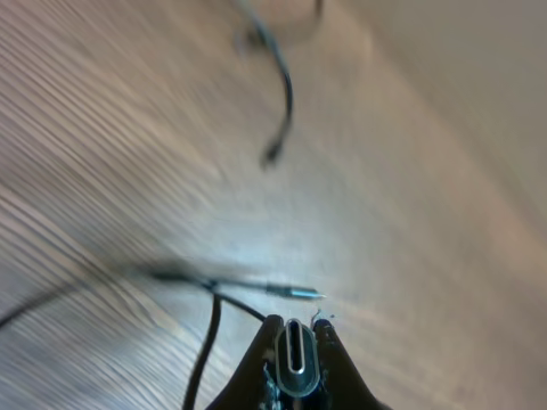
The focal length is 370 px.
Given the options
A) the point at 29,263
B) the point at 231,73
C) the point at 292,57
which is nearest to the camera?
the point at 29,263

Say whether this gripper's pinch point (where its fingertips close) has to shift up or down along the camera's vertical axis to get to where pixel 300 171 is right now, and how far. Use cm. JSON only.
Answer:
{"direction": "up", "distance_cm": 6.8}

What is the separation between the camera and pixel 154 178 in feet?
1.069

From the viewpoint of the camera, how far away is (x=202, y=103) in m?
0.349

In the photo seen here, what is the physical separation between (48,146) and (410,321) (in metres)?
0.381

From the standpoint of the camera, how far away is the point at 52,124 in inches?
12.04

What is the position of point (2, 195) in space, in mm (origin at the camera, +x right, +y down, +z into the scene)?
(-199, -7, 289)

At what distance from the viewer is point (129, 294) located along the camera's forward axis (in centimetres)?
30.7

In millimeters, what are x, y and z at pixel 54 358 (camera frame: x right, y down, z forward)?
(-161, 113, 285)

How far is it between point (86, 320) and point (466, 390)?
1.323 feet

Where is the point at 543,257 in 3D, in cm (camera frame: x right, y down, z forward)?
(37.5, 7.4, 48.2)

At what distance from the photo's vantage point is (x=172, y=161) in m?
0.333

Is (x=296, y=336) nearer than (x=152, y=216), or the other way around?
(x=296, y=336)

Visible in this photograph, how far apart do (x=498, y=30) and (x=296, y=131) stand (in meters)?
0.218

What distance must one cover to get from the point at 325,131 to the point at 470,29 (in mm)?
177

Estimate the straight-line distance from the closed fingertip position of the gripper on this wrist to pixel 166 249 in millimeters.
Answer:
245

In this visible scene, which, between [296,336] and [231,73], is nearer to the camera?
[296,336]

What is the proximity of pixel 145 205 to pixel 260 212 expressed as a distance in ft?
0.331

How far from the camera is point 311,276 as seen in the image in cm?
36.2

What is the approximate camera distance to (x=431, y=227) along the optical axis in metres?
0.422

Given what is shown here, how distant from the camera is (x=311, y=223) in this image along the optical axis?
14.55 inches

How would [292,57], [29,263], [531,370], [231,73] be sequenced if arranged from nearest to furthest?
1. [29,263]
2. [231,73]
3. [292,57]
4. [531,370]

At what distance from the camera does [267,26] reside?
15.08 inches

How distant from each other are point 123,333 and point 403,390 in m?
0.284

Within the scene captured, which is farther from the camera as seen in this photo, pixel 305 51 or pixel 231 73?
pixel 305 51

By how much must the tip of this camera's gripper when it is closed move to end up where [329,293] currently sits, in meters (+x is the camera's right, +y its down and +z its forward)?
(0.050, 0.054, 0.271)

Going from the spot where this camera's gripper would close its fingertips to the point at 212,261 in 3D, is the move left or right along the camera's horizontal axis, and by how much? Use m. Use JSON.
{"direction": "left", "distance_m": 0.060}
